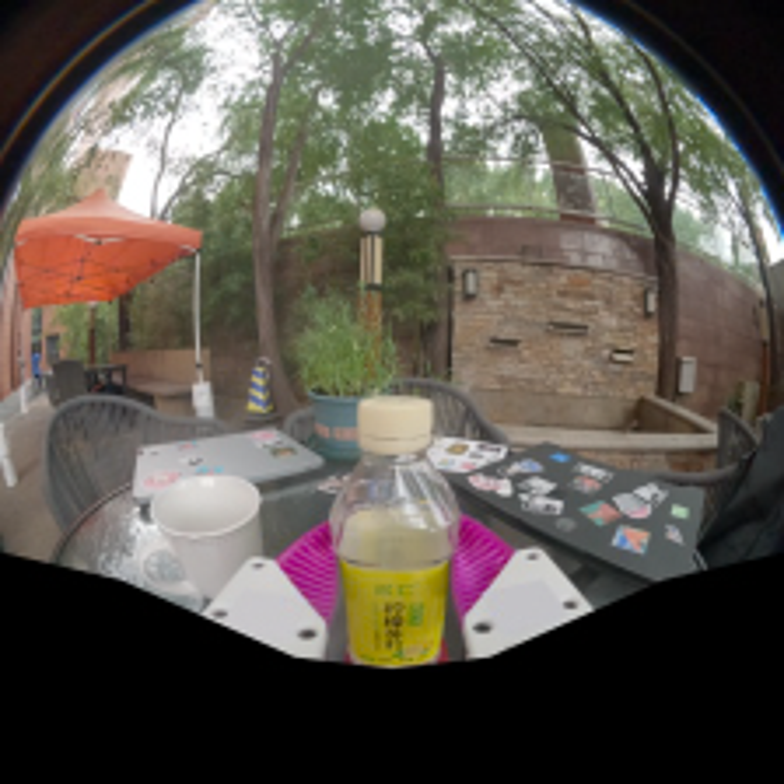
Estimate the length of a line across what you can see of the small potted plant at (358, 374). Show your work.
True size: about 16.8 cm
Edge pixels: (299, 374), (393, 374)
Apparent size = 393 - 299 = 94 px
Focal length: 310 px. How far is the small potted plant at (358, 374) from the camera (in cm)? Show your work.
Distance from the camera = focal length * true size / apparent size = 310 * 16.8 / 94 = 55.4 cm
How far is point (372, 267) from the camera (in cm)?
234.2
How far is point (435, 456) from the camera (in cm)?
53.8
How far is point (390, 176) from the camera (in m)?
2.26
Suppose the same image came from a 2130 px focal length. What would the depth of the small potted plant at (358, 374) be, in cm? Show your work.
Distance from the camera = focal length * true size / apparent size = 2130 * 16.8 / 94 = 380.7 cm
